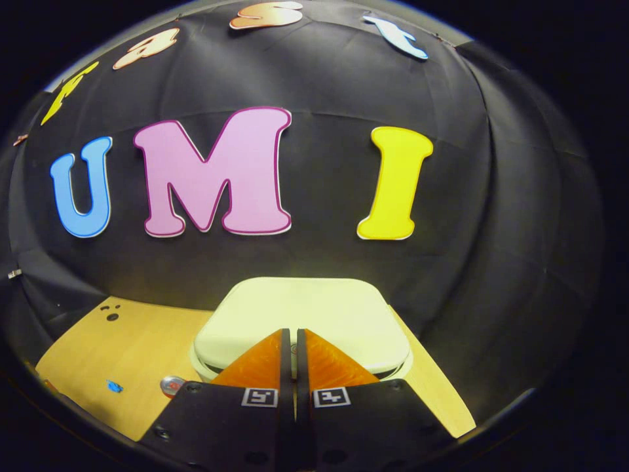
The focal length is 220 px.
The can seen at (x=172, y=385) appears at a camera distance of 21.1 cm.
Relative to the camera, pixel (x=145, y=184) sits at a depth of 33.7 cm.
Depth comparison of pixel (x=345, y=345) and pixel (x=158, y=322): the farther is pixel (x=158, y=322).
Measured from the camera, the closer of pixel (x=428, y=224) and pixel (x=343, y=180) is pixel (x=343, y=180).
Pixel (x=456, y=232) has a depth from the camera of 52.0 cm.
From where the picture was taken, pixel (x=137, y=170) is about 31.7 cm away.
Pixel (x=137, y=170) and the can seen at (x=172, y=385) sit about 50.3 cm from each other.
